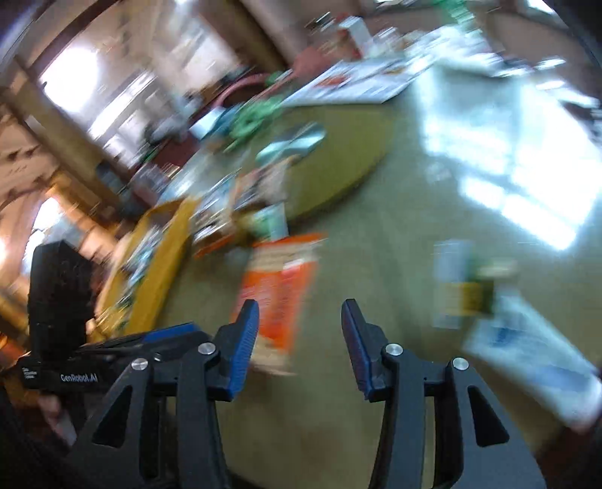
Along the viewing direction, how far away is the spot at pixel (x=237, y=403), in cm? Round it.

Close to 19 centimeters.

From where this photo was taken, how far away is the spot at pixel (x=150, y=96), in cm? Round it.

It's about 295 centimeters away.

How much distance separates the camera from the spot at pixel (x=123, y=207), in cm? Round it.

I'd say 118 centimeters.

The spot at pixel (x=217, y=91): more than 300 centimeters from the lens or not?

No

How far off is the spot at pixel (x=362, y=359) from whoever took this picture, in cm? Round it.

The depth is 8 centimeters.

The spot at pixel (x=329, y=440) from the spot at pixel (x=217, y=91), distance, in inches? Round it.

approx 69 inches

